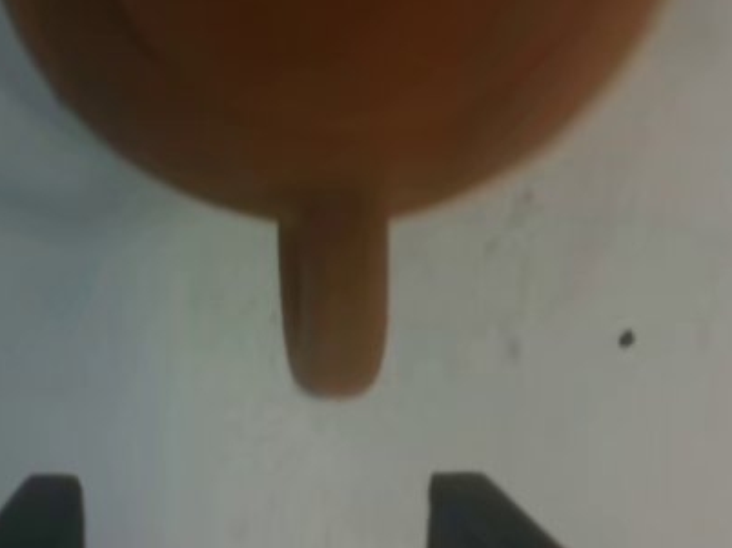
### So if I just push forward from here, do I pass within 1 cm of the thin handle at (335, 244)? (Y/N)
N.

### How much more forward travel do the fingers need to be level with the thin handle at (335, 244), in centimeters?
Approx. 2.6 cm.

